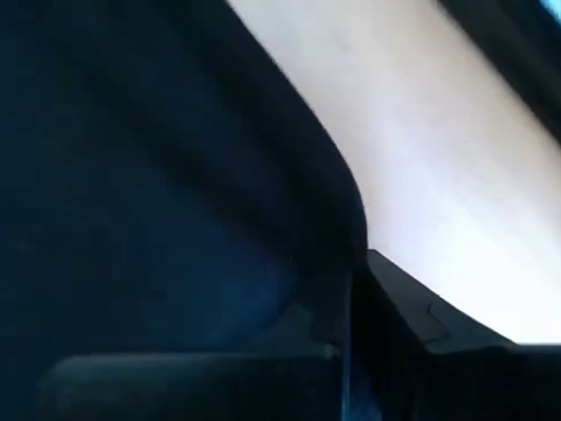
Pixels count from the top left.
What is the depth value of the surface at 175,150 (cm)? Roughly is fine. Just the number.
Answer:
13
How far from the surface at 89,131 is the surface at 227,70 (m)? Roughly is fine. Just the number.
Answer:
0.05
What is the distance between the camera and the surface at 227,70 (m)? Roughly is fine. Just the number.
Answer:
0.13
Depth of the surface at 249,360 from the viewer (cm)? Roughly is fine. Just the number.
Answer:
3
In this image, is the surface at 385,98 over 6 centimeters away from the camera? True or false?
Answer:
true
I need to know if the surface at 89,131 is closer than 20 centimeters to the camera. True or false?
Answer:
true
